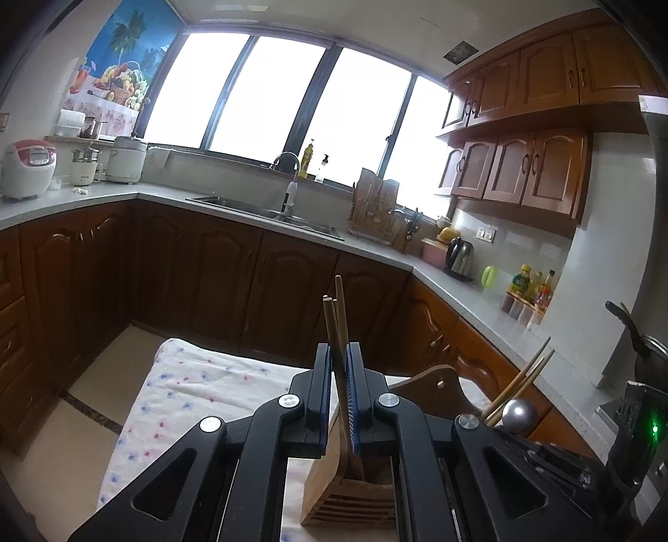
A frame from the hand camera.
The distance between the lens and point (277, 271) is 114.3 centimetres.
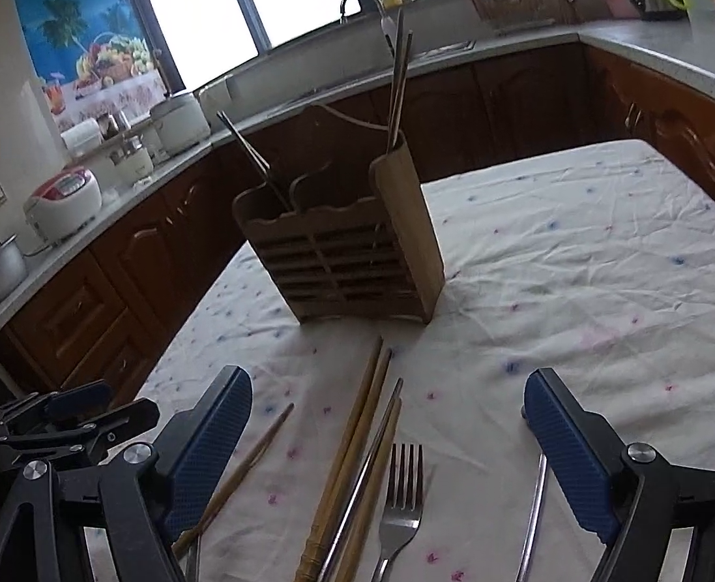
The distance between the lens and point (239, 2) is 170.7 centimetres.
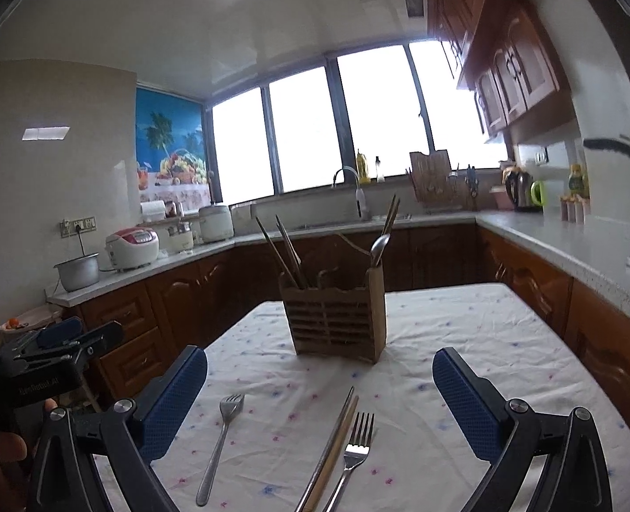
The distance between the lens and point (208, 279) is 146.1 centimetres.
